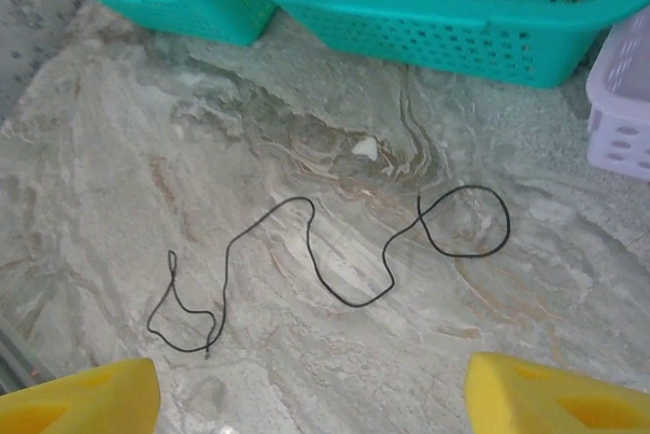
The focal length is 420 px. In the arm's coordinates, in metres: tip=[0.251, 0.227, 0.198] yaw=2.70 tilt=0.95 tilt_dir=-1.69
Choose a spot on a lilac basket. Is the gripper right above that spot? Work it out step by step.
Lilac basket: pixel (620, 145)
Going straight down, the gripper lands at: (438, 398)
Gap right in the picture ≈ 0.113 m
Gap up in the picture ≈ 0.113 m
Picture right, in the arm's axes = (cos(yaw), sin(yaw)) = (cos(2.70), sin(2.70)) = (-0.904, 0.427)
Picture up, in the arm's axes = (-sin(yaw), cos(yaw)) = (-0.427, -0.904)
Move = gap right * picture right + gap up * picture up = 0.113 * (-0.904, 0.427) + 0.113 * (-0.427, -0.904) = (-0.150, -0.054) m
Target = tip + move = (0.251, 0.227) + (-0.150, -0.054) = (0.101, 0.173) m
Distance to move = sqrt((-0.150)^2 + (-0.054)^2) = 0.159 m
Lined up (within 0.02 m)? 0.159 >= 0.02, so no
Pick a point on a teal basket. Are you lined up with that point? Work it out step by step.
Teal basket: pixel (514, 23)
Going straight down, the gripper lands at: (438, 398)
Gap right in the picture ≈ 0.074 m
Gap up in the picture ≈ 0.153 m
Picture right, in the arm's axes = (cos(yaw), sin(yaw)) = (cos(2.70), sin(2.70)) = (-0.904, 0.427)
Picture up, in the arm's axes = (-sin(yaw), cos(yaw)) = (-0.427, -0.904)
Move = gap right * picture right + gap up * picture up = 0.074 * (-0.904, 0.427) + 0.153 * (-0.427, -0.904) = (-0.132, -0.107) m
Target = tip + move = (0.251, 0.227) + (-0.132, -0.107) = (0.119, 0.120) m
Distance to move = sqrt((-0.132)^2 + (-0.107)^2) = 0.170 m
Lined up (within 0.02 m)? 0.170 >= 0.02, so no
